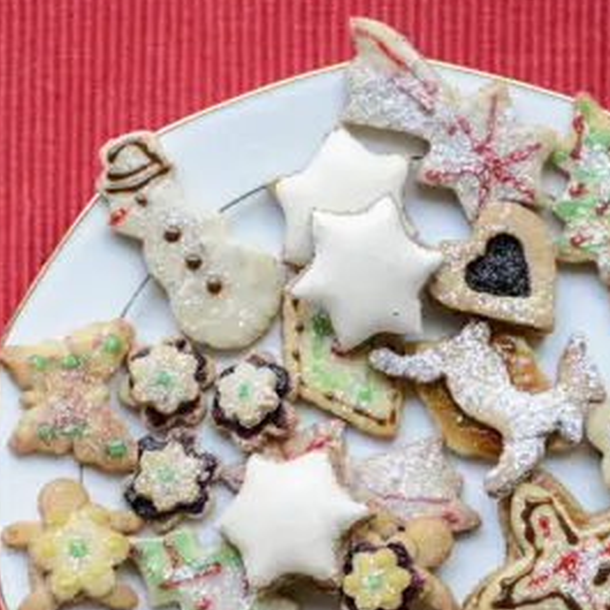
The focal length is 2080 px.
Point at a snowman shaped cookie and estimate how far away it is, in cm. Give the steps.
Pixel: (187, 247)
Edges: (109, 143), (258, 337)
Apparent size = √((258 - 109)² + (337 - 143)²) = 245 px
Physical size ≈ 7.8 cm
Depth = focal length × physical size / apparent size = 2080 × 7.8 / 245 = 66.2 cm
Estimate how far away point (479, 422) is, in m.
0.663
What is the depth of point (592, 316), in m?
0.676
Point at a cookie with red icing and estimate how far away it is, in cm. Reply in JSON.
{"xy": [567, 574], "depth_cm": 65.4}
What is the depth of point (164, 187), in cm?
66.7
